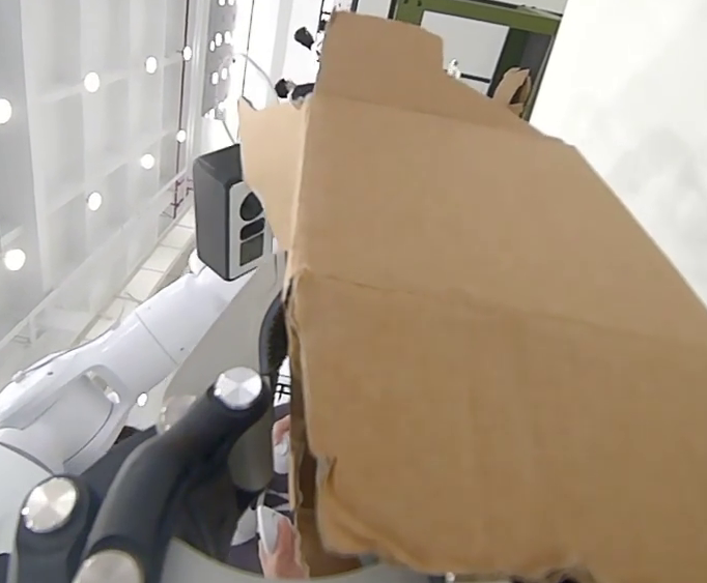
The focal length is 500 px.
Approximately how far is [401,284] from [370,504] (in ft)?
0.105

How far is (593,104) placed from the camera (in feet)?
1.576

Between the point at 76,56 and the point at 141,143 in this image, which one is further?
the point at 141,143

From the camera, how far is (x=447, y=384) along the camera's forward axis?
0.073 m

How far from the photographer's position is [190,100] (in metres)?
6.861

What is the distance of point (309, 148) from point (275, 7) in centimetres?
707.0

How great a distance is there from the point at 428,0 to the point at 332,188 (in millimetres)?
961

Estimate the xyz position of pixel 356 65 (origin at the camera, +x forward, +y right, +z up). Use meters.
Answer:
(0.124, 0.000, 0.059)

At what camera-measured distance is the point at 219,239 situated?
0.803ft

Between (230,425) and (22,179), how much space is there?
578.5 cm

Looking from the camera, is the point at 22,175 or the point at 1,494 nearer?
the point at 1,494

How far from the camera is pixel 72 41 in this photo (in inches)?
189.20

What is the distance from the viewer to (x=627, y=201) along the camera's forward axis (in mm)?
415

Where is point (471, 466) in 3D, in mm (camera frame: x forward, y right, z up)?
(69, 15, -23)

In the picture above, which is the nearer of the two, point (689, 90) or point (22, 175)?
point (689, 90)

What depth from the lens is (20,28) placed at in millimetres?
4064

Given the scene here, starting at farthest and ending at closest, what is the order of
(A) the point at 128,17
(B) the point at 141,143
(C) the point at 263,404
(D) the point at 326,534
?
(B) the point at 141,143 > (A) the point at 128,17 > (C) the point at 263,404 > (D) the point at 326,534

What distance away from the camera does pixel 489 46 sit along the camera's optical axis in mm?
1047

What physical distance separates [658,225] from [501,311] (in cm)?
36.0

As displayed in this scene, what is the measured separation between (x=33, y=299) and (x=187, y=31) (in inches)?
168.29

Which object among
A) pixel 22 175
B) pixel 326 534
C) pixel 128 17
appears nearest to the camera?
pixel 326 534

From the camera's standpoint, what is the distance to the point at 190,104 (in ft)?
22.543

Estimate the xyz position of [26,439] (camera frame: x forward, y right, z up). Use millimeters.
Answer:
(491, -343, -155)
